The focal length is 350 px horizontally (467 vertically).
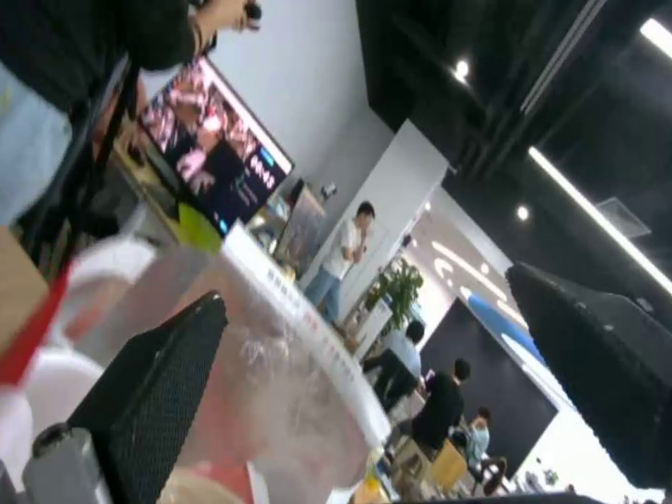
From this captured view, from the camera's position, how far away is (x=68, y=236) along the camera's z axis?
116.8cm

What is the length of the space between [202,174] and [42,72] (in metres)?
0.773

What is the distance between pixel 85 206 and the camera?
3.783 ft

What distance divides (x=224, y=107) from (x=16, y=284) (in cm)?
110.2

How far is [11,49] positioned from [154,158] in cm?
85.6

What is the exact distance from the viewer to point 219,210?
56.56 inches

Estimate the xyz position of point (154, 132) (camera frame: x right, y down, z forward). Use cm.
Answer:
(-79.6, -39.6, 151.4)

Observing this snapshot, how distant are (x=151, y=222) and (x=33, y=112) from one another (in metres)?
0.722

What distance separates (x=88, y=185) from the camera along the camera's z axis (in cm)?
114.1

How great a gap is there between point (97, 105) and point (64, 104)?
0.135 meters

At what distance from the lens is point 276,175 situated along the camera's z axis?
1.466 metres

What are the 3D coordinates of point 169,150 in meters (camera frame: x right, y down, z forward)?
(-0.719, -0.332, 1.498)

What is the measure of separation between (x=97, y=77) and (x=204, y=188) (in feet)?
2.040

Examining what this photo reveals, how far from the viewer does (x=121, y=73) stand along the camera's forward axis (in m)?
0.930

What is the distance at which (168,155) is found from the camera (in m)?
1.494

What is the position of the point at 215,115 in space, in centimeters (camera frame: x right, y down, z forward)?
(-52.8, -45.3, 152.9)

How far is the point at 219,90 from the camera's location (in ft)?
5.100

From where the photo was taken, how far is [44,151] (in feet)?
2.484
